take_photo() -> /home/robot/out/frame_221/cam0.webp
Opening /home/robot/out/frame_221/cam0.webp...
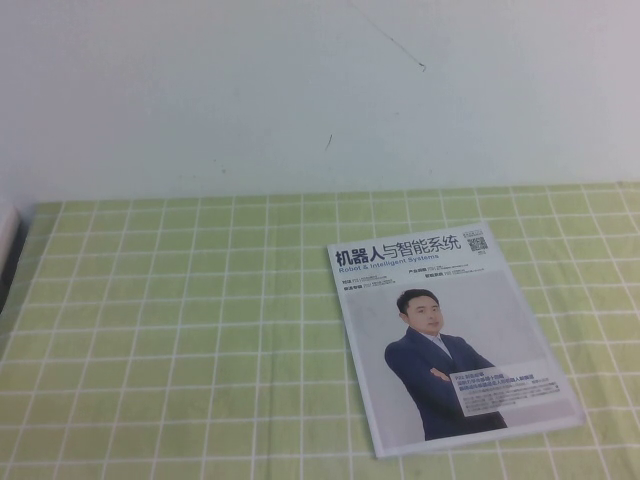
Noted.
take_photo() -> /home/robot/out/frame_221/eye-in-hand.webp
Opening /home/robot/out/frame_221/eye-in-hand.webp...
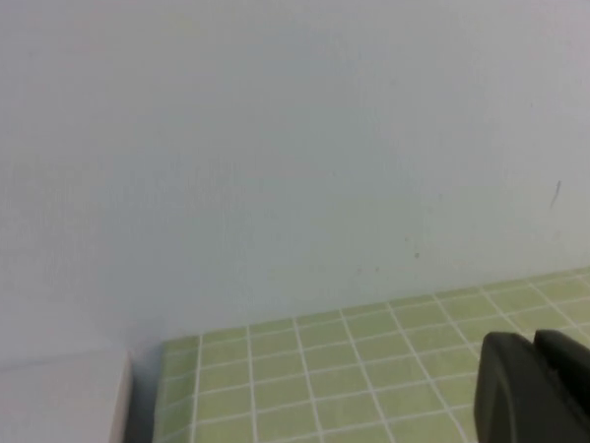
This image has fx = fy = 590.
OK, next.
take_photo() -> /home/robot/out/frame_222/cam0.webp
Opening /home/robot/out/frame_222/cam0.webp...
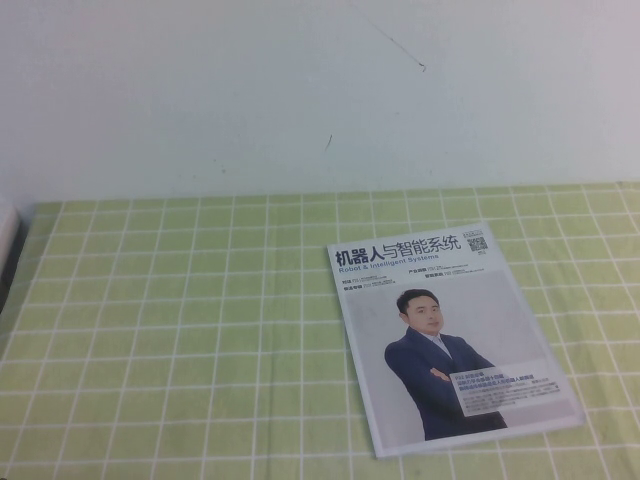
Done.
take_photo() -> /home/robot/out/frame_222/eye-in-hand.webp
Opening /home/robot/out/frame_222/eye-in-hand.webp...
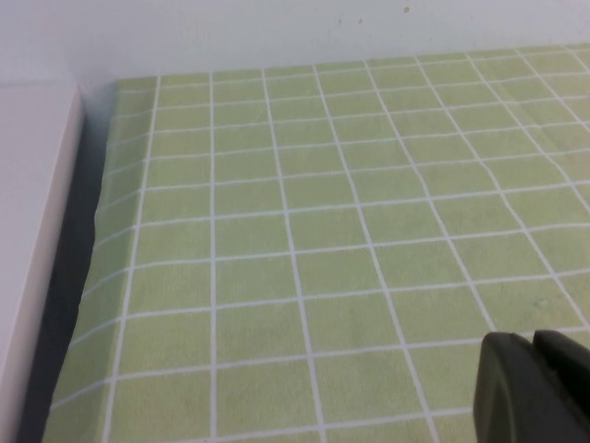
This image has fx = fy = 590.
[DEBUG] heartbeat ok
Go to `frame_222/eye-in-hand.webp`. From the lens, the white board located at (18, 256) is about 0.394 m away.
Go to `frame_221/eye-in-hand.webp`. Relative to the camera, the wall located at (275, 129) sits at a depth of 0.570 m.
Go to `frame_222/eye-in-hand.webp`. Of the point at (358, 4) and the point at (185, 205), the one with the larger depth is the point at (358, 4).
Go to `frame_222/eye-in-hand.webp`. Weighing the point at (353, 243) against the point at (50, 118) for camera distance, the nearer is the point at (353, 243).
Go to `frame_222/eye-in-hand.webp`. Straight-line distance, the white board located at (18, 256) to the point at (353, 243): 0.220 m.
